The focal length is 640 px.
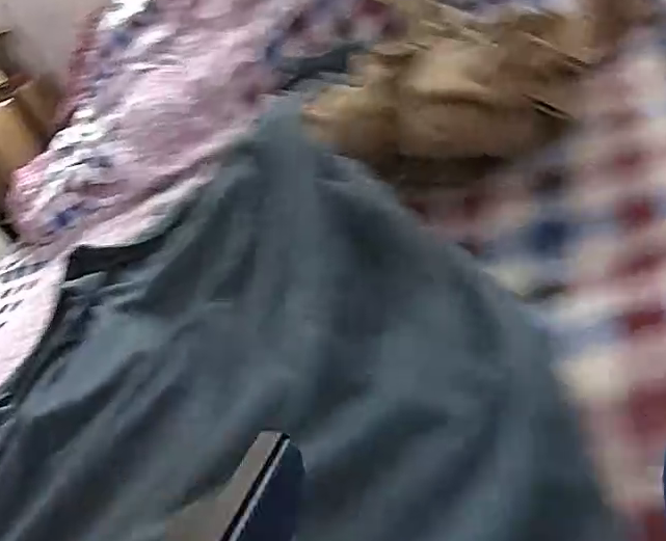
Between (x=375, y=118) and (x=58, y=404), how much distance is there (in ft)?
0.971

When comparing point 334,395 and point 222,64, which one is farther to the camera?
point 222,64

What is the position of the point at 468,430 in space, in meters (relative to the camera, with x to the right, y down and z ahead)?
(0.050, 0.061, 0.235)

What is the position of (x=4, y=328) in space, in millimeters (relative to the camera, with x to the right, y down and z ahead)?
(-470, 78, 815)

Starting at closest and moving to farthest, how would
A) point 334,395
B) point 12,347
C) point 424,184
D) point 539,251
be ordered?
point 334,395
point 539,251
point 424,184
point 12,347

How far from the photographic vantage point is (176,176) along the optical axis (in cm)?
80.2

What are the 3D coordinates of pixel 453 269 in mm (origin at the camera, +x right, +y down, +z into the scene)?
(58, 0, 303)

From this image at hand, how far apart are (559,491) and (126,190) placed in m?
0.781

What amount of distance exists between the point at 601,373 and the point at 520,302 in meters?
0.068

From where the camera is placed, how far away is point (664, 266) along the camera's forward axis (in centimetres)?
26.3

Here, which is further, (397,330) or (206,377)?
(206,377)

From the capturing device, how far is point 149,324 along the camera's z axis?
0.498 metres

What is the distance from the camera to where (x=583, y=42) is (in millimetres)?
445

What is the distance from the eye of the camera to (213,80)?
811 mm

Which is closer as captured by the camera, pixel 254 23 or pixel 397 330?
pixel 397 330

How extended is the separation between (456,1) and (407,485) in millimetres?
602

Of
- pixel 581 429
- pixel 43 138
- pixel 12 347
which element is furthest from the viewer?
pixel 43 138

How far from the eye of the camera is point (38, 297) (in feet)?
2.699

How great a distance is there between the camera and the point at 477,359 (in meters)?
0.263

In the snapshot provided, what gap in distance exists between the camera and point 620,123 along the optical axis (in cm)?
36.7

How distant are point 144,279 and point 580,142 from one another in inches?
14.61

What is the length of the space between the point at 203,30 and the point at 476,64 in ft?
2.130

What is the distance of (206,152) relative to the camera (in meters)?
0.786
